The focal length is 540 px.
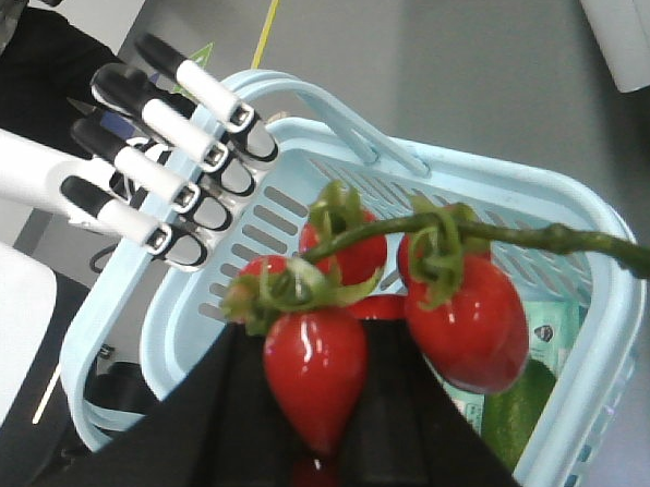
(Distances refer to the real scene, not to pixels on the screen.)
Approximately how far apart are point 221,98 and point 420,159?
12.2 cm

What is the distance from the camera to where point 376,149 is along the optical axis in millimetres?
330

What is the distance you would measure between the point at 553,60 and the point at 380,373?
113.6cm

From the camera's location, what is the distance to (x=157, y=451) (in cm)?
7.3

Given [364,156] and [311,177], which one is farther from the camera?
[311,177]

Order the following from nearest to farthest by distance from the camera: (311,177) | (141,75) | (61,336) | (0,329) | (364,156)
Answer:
(141,75) → (364,156) → (311,177) → (0,329) → (61,336)

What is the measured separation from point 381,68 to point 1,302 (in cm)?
119.7

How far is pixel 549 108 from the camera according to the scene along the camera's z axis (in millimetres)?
1036

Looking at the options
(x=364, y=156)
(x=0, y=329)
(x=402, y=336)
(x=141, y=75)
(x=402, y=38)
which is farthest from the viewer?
(x=402, y=38)

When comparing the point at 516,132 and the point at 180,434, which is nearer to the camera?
the point at 180,434

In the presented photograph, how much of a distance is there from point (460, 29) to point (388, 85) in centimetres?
22.9

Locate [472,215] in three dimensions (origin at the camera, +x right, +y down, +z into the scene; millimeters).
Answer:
(30, -6, 111)

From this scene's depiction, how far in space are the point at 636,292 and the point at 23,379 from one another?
529 millimetres

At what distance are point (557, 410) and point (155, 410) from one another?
196 millimetres

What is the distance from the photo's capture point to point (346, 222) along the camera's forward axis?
4.59 inches

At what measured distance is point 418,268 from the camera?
10.5 centimetres

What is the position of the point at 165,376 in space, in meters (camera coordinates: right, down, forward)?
(-0.113, 0.094, 0.386)

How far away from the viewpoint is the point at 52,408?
545mm

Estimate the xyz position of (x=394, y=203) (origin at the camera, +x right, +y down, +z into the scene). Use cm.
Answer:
(5.3, -3.1, 40.8)

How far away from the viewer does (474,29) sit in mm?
1222

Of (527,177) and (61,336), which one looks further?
(61,336)

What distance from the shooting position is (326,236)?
11.4cm

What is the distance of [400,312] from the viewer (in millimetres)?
111
